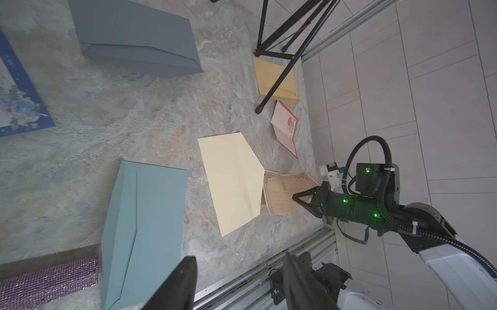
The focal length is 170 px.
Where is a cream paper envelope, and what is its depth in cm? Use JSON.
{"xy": [233, 167], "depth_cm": 44.0}
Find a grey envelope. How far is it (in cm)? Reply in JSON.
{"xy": [137, 37], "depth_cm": 33.0}
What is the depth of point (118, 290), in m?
0.269
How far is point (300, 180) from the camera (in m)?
0.583
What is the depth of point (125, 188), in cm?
29.1
